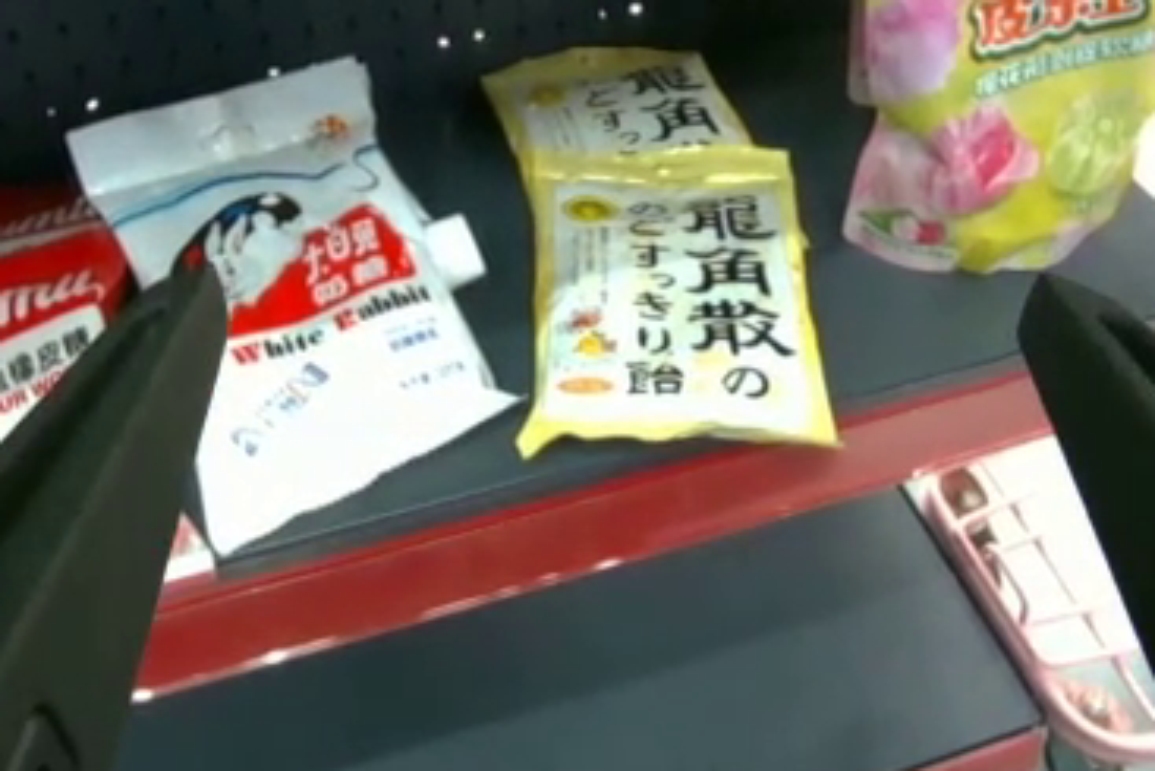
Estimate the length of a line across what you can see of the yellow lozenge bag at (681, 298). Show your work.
True span ~ 12.3 cm
Opposite edges: (535, 303), (808, 294)
Span in the image = sqrt((808 - 535)**2 + (303 - 294)**2) = 273 px
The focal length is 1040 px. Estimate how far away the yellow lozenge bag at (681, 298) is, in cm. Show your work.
Depth = focal length * true span / span in the image = 1040 * 12.3 / 273 = 46.9 cm
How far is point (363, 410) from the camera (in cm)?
42.2
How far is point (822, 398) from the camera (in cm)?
43.3
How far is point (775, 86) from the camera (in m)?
0.61
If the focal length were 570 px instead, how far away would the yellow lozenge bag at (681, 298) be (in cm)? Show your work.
Depth = focal length * true span / span in the image = 570 * 12.3 / 273 = 25.7 cm
